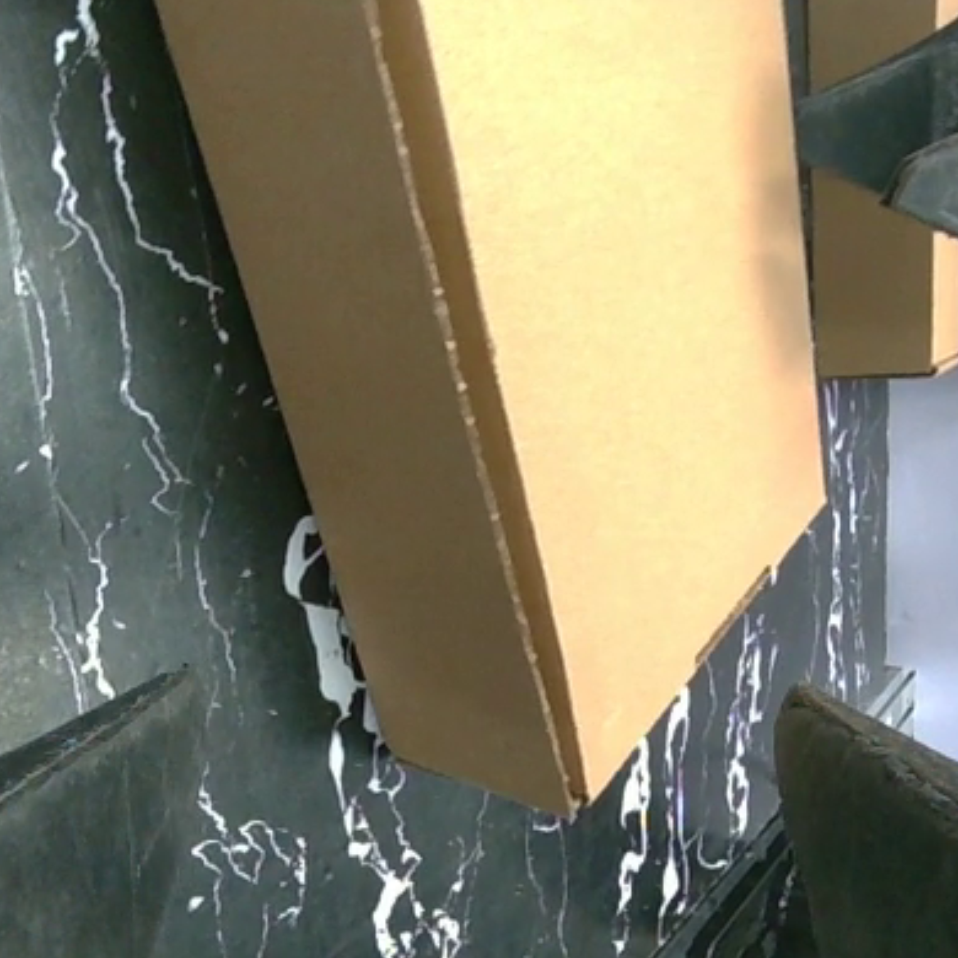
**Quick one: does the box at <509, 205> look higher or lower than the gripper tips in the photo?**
higher

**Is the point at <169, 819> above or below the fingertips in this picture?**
below

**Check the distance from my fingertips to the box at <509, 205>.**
3.6 in

